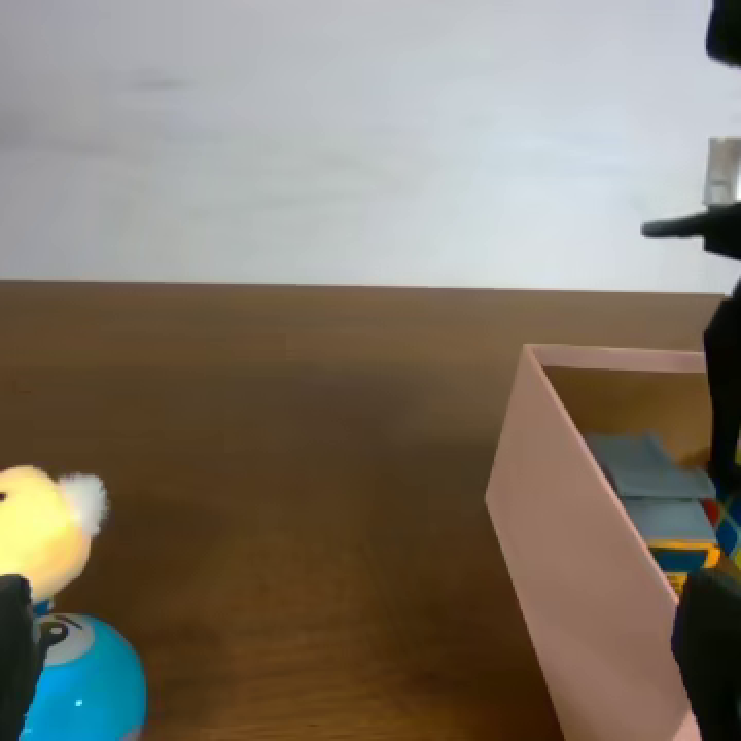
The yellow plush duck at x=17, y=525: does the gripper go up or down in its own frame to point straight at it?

down

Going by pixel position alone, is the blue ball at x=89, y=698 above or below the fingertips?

Below

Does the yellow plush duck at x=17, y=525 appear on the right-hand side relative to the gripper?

No

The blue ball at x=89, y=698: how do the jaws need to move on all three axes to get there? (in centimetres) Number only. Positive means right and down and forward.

-8.6, +11.1, +7.1

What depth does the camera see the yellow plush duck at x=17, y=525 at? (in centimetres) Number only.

23.7

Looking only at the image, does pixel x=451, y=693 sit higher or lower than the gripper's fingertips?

Lower

